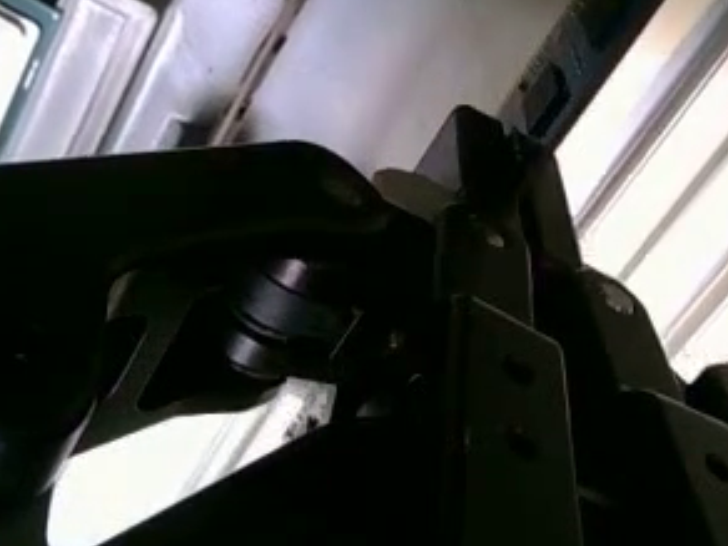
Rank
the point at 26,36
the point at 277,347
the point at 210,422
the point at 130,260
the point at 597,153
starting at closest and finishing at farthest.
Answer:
the point at 130,260 < the point at 277,347 < the point at 26,36 < the point at 597,153 < the point at 210,422

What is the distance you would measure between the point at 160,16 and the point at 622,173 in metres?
0.10

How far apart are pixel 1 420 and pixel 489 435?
0.120 ft

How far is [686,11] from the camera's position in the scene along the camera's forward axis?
0.19 meters

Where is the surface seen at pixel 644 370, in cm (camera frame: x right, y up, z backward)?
(3.1, -1.1, -10.7)

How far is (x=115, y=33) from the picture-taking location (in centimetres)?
18.5

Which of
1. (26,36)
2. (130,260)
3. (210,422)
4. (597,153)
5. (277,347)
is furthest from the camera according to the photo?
(210,422)

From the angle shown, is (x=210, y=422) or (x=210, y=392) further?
(x=210, y=422)

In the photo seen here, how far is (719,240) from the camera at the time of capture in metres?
0.22

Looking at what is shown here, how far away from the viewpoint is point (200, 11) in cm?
19.2

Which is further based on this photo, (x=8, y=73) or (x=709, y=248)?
(x=709, y=248)

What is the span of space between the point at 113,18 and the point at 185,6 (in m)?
0.01

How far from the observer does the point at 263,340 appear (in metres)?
0.11

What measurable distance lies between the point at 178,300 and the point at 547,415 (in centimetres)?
3.8

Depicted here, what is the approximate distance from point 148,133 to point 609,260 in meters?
0.11

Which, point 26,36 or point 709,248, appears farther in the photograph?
point 709,248

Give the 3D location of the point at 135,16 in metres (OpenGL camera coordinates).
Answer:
(-0.042, 0.047, -0.183)

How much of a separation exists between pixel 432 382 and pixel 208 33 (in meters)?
0.13

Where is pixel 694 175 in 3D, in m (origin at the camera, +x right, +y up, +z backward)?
(0.073, 0.022, -0.212)

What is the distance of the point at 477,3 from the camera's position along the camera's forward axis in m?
0.19

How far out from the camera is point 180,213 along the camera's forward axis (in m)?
0.10

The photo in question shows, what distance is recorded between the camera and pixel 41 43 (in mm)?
187

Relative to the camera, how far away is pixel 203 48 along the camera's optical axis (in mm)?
197
